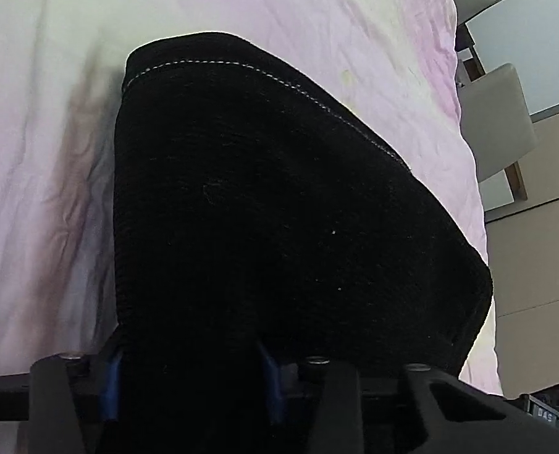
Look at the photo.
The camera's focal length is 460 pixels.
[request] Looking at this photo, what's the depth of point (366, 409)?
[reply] 9.1cm
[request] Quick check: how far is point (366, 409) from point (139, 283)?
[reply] 7.3cm
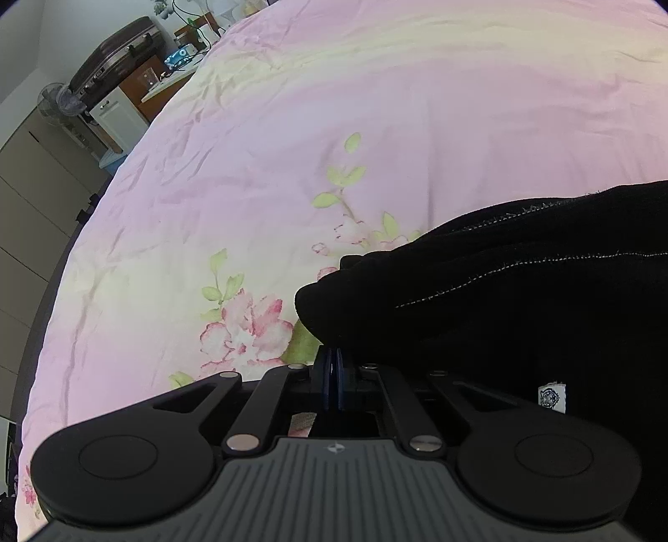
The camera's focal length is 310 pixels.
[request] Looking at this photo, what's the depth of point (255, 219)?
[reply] 24.8cm
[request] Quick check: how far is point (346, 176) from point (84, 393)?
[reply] 33.0cm
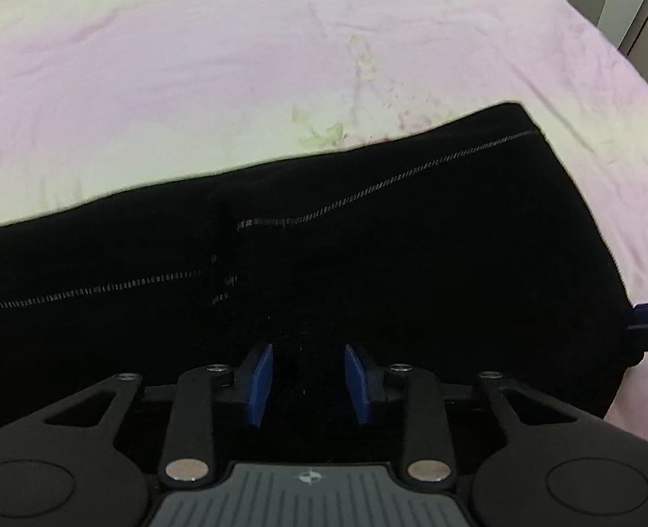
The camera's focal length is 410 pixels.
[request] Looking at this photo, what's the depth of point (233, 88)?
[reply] 32.3cm
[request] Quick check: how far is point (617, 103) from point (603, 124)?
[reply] 10.0cm
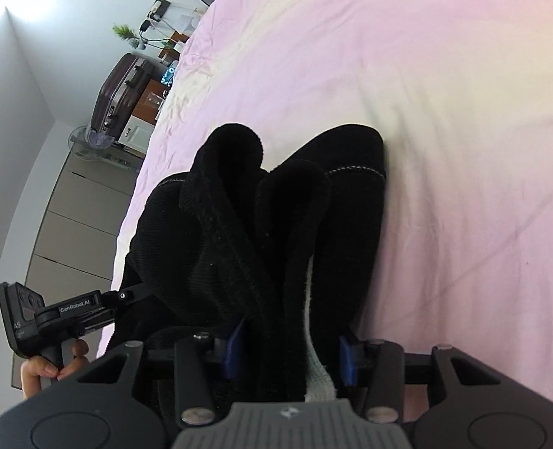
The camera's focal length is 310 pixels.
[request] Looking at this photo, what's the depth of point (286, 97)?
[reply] 32.3cm
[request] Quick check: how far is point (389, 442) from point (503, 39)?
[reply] 23.0cm
